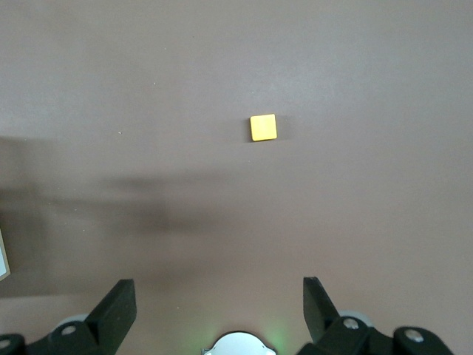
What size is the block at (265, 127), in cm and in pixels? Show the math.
Real span: about 5.2 cm
Opposite edges: (250, 129), (275, 126)
Span in pixels = sqrt((275 - 250)^2 + (129 - 126)^2) = 25 px
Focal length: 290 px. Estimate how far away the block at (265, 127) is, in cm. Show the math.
Depth = focal length * real span / span in pixels = 290 * 5.2 / 25 = 60.3 cm
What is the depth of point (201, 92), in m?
0.627
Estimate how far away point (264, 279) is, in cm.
70.6
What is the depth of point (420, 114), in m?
0.625
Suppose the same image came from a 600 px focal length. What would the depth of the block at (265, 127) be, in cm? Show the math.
Depth = focal length * real span / span in pixels = 600 * 5.2 / 25 = 124.8 cm
